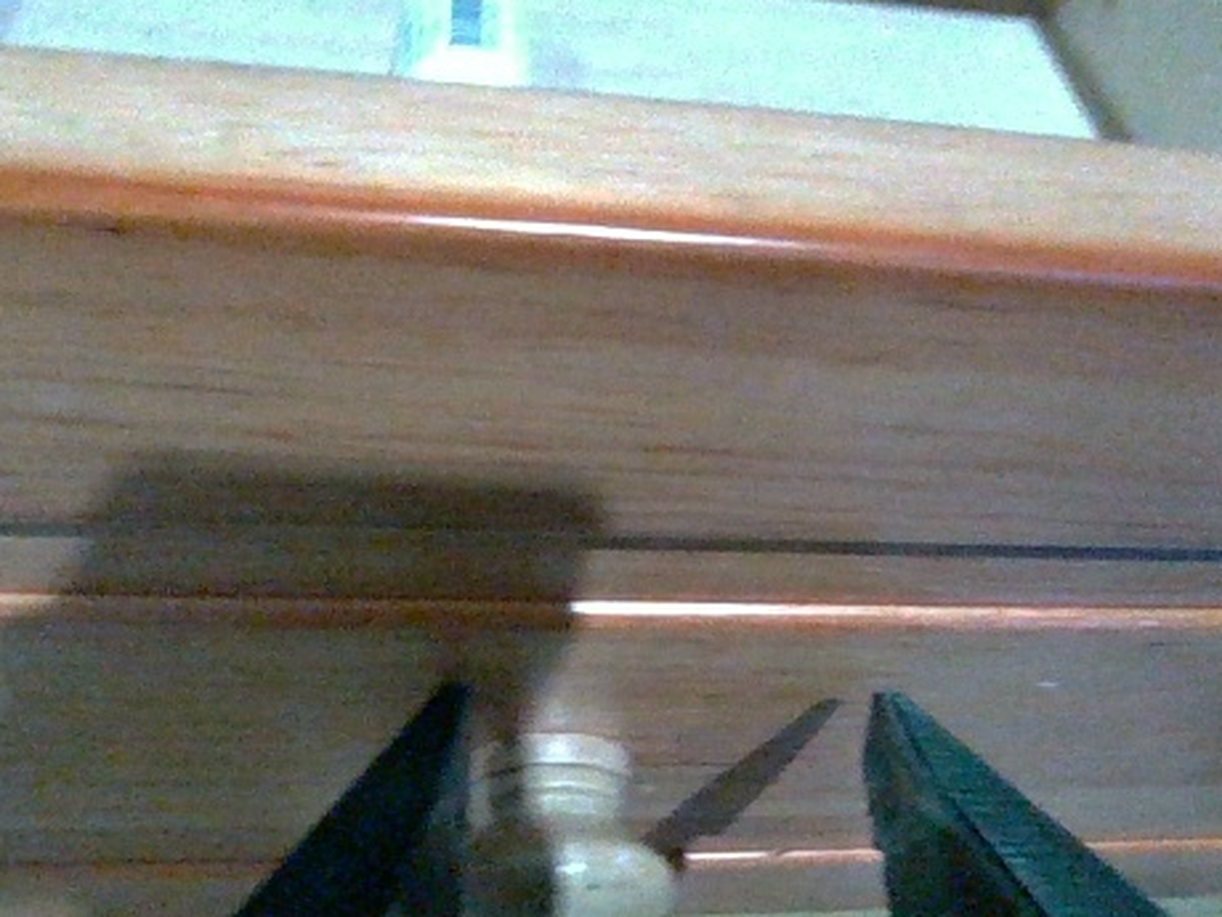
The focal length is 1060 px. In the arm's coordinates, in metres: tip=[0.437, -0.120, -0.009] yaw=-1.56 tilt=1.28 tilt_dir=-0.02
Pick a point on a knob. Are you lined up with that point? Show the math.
Knob: at (559, 843)
Spot straight below the gripper: (662, 729)
Gap right in the picture ≈ -0.008 m
Gap up in the picture ≈ -0.007 m
Picture right, in the arm's axes = (cos(yaw), sin(yaw)) = (cos(-1.56), sin(-1.56)) = (0.011, -1.000)
Picture up, in the arm's axes = (-sin(yaw), cos(yaw)) = (1.000, 0.011)
Move = gap right * picture right + gap up * picture up = -0.008 * (0.011, -1.000) + (-0.007) * (1.000, 0.011) = (-0.007, 0.008) m
Goal = tip + move = (0.437, -0.120) + (-0.007, 0.008) = (0.430, -0.112) m
Length of the move = sqrt((-0.007)^2 + 0.008^2) = 0.011 m
Lined up (within 0.02 m)? 0.011 < 0.02, so yes
